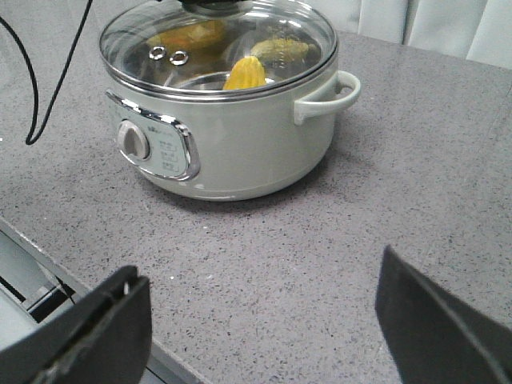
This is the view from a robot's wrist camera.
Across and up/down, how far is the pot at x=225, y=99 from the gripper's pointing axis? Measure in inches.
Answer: It's 1.1 inches to the left and 0.9 inches up.
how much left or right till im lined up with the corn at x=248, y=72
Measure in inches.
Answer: 0.5 inches to the left, more or less.
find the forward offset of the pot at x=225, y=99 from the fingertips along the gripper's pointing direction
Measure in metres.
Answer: 0.225 metres or so.
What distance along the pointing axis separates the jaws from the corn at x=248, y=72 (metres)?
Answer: Approximately 0.374 metres.
